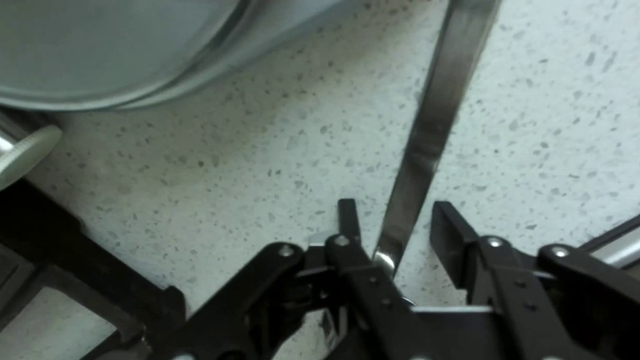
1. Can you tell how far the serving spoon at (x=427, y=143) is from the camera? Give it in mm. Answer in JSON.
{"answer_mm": 155}
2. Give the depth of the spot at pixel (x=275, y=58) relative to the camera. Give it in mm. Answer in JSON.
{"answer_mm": 141}
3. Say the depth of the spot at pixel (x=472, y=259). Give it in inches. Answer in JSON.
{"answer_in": 4.9}
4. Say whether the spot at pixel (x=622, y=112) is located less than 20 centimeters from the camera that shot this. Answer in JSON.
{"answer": true}
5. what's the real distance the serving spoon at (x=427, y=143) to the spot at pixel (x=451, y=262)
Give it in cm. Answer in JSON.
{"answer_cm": 4.8}
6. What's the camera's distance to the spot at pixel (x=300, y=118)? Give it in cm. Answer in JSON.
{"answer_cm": 15.1}
